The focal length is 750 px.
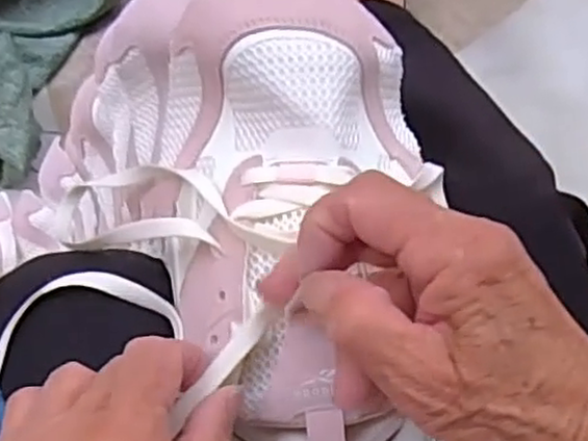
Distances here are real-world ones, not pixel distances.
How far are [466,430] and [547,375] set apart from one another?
2.9 centimetres

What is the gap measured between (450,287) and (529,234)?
141 millimetres

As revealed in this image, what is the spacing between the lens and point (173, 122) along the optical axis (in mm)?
353

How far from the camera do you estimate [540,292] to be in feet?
0.738

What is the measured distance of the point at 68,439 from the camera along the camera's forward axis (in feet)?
0.767

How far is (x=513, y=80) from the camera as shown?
29.48 inches

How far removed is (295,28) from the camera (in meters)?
0.312

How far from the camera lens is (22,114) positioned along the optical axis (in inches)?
26.06

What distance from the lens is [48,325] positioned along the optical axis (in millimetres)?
314

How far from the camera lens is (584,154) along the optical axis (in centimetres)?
73.4

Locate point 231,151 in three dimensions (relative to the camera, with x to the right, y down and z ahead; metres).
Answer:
(-0.027, -0.029, 0.327)

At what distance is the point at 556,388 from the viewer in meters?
0.217

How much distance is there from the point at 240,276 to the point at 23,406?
0.095 m

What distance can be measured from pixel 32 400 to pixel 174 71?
6.18 inches

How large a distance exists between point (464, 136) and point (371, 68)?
0.119 meters

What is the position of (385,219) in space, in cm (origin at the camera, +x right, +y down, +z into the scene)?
(2.8, 0.0, 23.2)

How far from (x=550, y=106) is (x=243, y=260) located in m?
0.536

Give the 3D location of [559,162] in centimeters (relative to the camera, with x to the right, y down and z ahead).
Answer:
(25.9, -5.5, 73.3)
